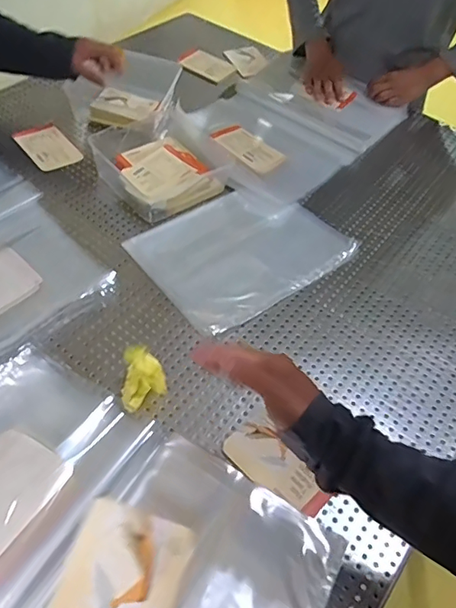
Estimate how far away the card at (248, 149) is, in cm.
97.4
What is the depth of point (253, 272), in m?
0.81
